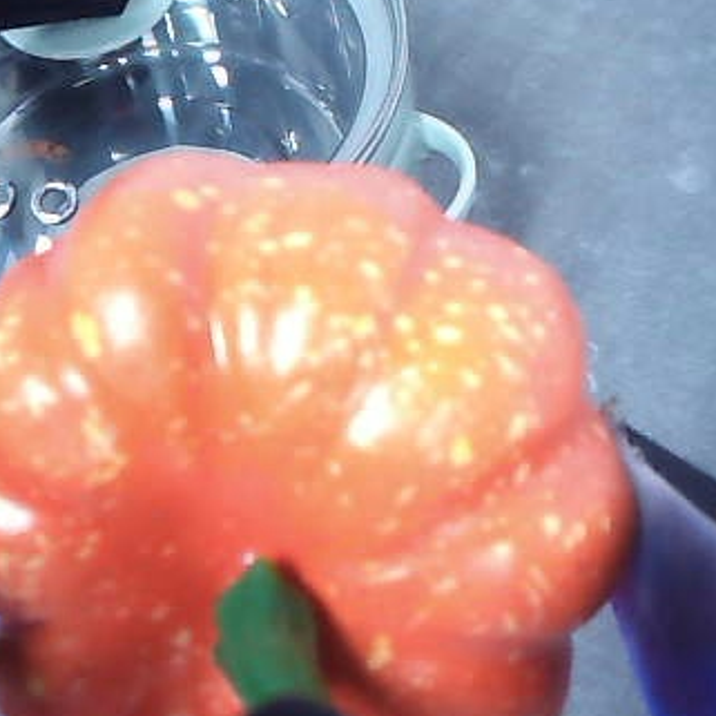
Is the lid at [217, 52] lost if only the left half of the frame is kept?
a) no
b) yes
a
If a fog effect that thickens with distance were added to this image, which of the pumpkin at [282, 476] or the lid at [217, 52] would look more washed out?
a) the pumpkin
b) the lid
b
Is the lid at [217, 52] most distant from the right or left edge of the photo?
a) left
b) right
b
